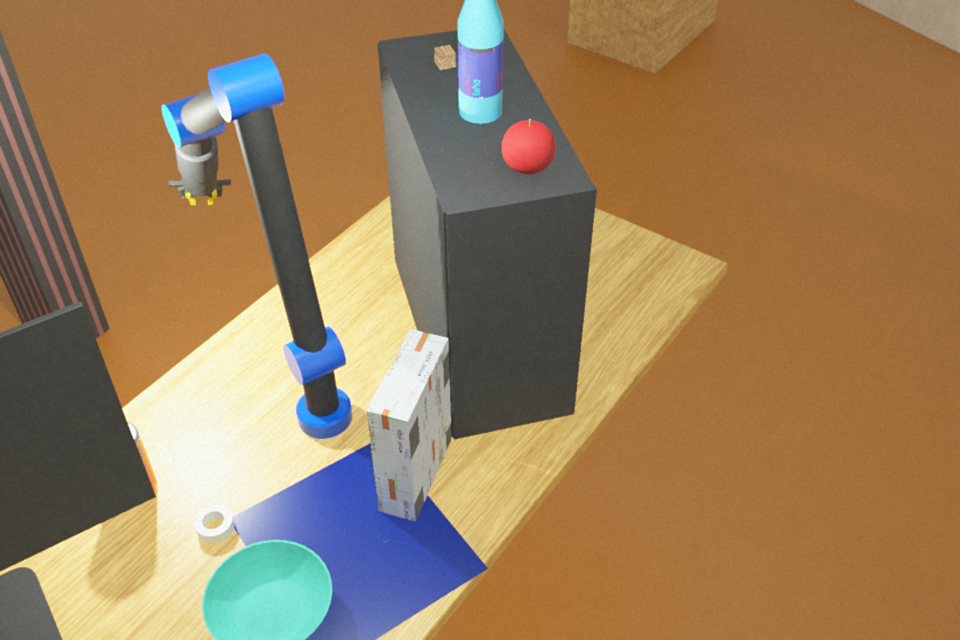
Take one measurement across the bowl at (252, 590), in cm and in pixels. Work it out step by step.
True span ≈ 16.9 cm
Opposite edges: (204, 590), (331, 590)
Span in pixels = 331 − 204 = 127 px
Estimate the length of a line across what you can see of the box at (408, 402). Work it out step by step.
True span ≈ 27.1 cm
Opposite edges: (406, 335), (412, 520)
Span in pixels = √((412 − 406)² + (520 − 335)²) = 185 px
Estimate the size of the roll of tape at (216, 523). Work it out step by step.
True span ≈ 5.2 cm
Opposite edges: (196, 530), (232, 518)
Span in pixels = √((232 − 196)² + (530 − 518)²) = 38 px
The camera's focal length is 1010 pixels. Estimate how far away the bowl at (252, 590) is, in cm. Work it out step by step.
Depth = focal length × true span / span in pixels = 1010 × 16.9 / 127 = 134.4 cm
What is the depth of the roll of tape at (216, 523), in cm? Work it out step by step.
Depth = focal length × true span / span in pixels = 1010 × 5.2 / 38 = 138.2 cm
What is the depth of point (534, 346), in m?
1.477
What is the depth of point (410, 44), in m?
1.559
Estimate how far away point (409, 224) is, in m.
1.590
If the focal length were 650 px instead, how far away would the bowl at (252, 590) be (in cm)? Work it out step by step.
Depth = focal length × true span / span in pixels = 650 × 16.9 / 127 = 86.5 cm
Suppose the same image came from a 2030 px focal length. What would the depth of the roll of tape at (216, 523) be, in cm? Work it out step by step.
Depth = focal length × true span / span in pixels = 2030 × 5.2 / 38 = 277.8 cm
